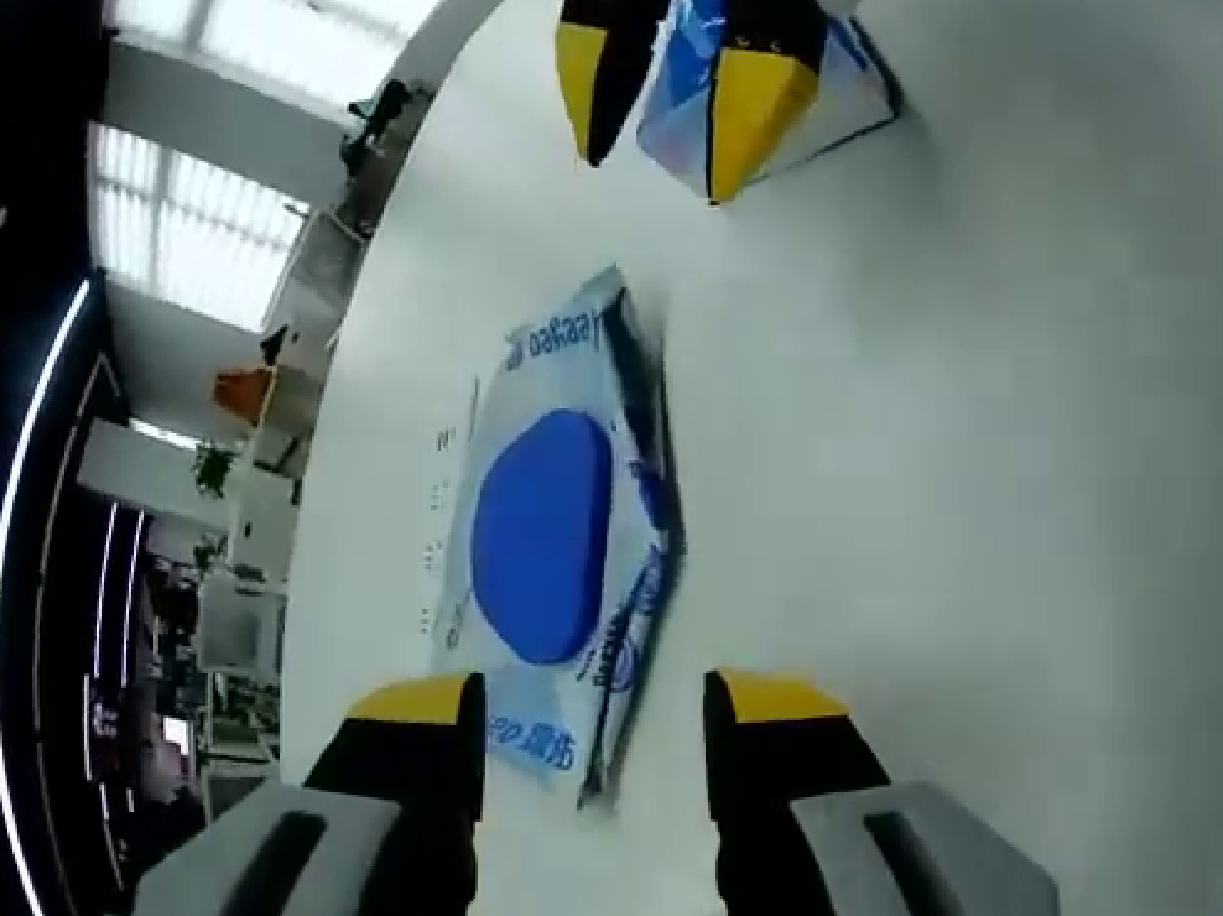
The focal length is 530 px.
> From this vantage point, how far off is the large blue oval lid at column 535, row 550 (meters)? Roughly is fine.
approx. 0.22 meters
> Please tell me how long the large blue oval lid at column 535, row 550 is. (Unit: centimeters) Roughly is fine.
approx. 11 centimeters
